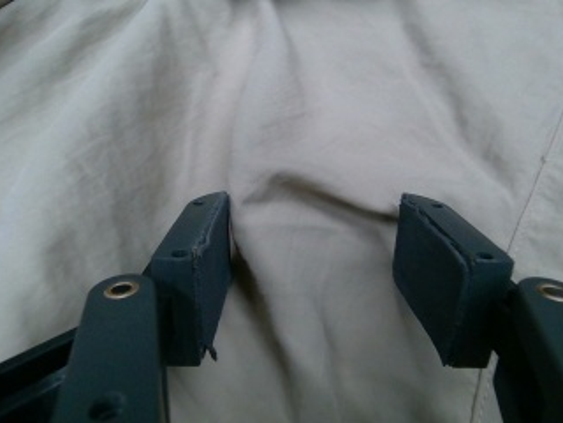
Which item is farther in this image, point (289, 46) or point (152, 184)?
point (289, 46)

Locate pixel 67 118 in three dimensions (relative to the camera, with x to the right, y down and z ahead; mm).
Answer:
(-65, -28, 116)

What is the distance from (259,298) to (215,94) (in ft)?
0.25

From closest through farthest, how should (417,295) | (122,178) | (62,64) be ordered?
(417,295), (122,178), (62,64)

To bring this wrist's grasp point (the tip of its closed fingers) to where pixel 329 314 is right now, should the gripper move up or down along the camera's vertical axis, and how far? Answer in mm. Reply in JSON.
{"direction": "down", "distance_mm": 19}

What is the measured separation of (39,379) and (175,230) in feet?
0.12

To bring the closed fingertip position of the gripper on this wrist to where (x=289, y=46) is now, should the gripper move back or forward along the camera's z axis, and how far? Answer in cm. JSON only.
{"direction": "forward", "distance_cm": 3.2}

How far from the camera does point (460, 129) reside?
0.392 ft

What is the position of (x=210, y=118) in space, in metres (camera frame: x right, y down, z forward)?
(-0.024, -0.031, 0.128)

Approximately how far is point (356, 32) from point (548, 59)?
0.07 meters

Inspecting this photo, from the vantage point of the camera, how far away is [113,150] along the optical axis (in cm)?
11.2

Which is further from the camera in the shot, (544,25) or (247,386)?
(544,25)

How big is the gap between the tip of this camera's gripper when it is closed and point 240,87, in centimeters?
6.0

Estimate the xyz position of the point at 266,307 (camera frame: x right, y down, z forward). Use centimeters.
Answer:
(-0.4, 2.3, 9.4)

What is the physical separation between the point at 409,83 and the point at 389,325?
85 millimetres

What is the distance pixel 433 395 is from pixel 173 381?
5.8 cm

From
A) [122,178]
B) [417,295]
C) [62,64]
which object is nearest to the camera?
[417,295]

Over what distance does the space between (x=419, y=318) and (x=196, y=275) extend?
0.163 feet

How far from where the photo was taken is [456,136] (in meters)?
0.12

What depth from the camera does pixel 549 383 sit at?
0.05 meters

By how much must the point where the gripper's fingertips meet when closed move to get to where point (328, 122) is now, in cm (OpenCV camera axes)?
(0.6, -3.5, 0.9)

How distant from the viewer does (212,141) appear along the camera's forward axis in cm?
12.2

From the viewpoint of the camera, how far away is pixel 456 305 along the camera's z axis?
7.1cm

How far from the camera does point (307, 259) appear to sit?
0.10 meters

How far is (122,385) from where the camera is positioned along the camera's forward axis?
48mm

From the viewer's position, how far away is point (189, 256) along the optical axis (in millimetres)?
71
